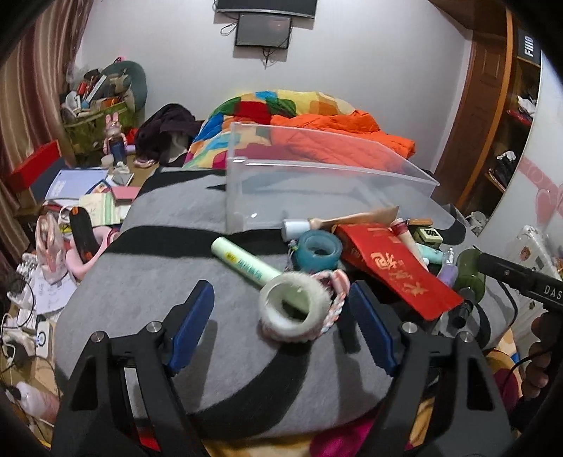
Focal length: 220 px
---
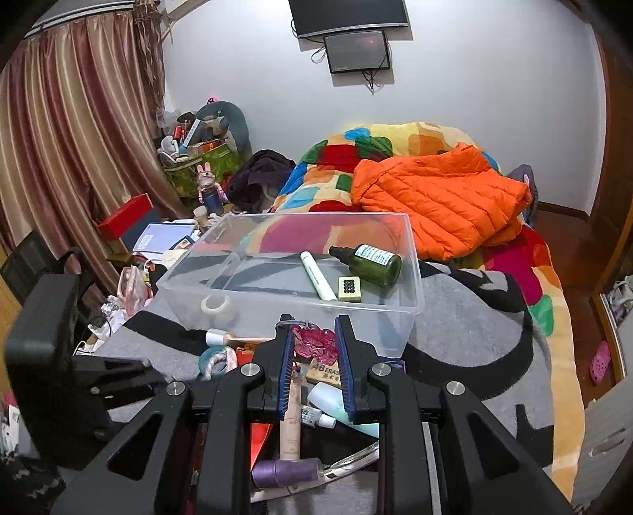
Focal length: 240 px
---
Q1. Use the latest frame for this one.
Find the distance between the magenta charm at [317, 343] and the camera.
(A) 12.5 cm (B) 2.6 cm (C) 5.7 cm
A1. (A)

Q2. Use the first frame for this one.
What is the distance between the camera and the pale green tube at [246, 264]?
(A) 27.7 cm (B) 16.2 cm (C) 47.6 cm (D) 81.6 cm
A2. (B)

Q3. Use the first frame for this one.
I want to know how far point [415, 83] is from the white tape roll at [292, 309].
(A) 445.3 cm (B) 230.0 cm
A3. (B)

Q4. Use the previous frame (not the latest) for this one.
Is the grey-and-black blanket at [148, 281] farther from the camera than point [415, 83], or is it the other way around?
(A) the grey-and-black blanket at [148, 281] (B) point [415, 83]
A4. (B)

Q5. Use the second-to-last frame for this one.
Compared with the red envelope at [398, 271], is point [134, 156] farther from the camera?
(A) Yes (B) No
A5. (A)

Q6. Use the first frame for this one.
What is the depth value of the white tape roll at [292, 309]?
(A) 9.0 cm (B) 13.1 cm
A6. (B)

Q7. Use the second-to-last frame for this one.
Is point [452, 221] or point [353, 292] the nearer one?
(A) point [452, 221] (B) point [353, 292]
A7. (B)

